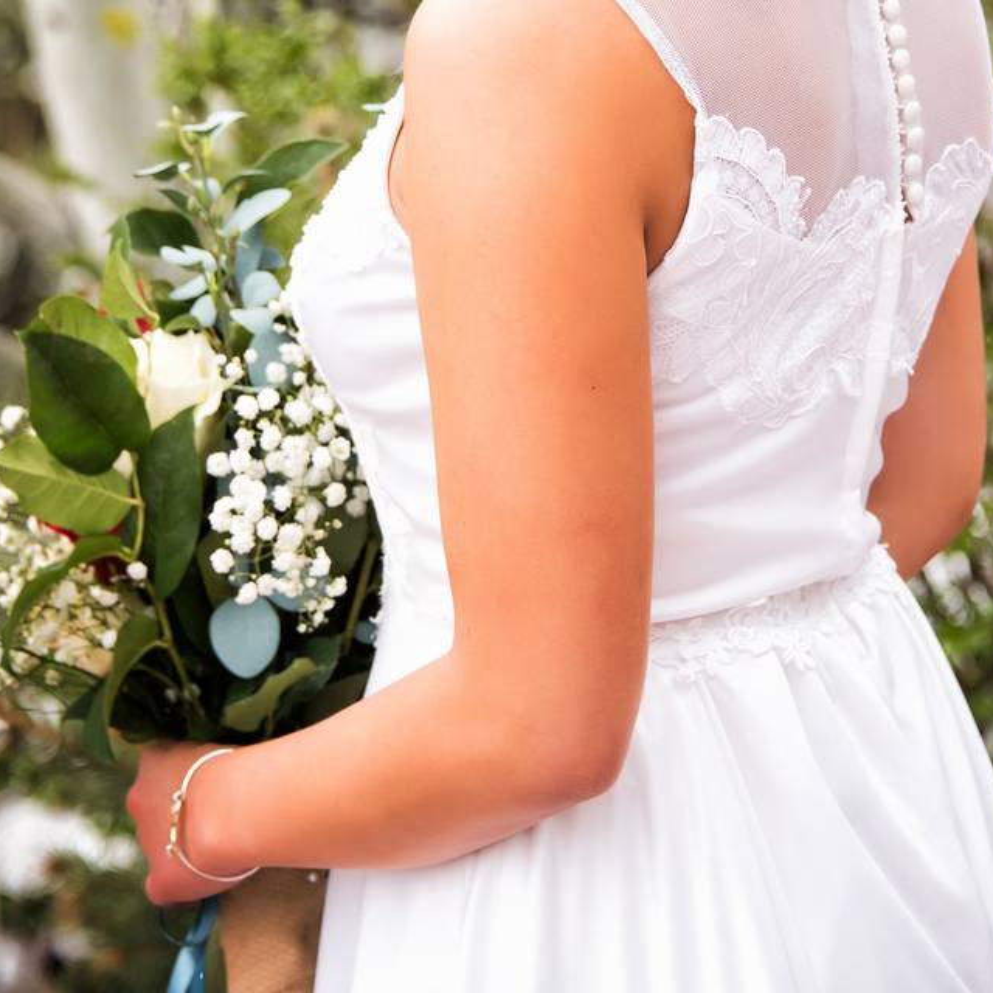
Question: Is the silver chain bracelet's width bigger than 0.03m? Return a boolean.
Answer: true

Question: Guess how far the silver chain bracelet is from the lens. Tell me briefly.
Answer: Roughly 1.173m.

